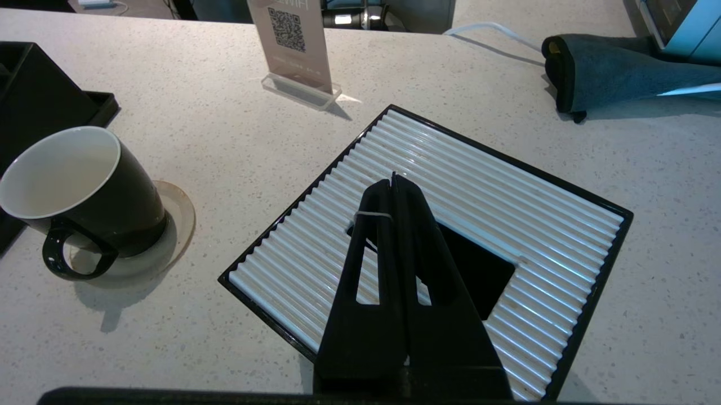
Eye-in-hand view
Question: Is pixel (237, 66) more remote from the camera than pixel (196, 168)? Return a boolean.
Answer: True

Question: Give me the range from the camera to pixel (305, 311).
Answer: 14.8 centimeters

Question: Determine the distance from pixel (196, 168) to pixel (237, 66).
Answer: 17.5 centimeters

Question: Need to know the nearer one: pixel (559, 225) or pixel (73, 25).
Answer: Pixel (559, 225)

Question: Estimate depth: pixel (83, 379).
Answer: 28.4 centimeters

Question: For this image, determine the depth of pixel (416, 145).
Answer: 19.1 centimeters

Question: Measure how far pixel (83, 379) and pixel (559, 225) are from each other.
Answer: 35.6 centimeters

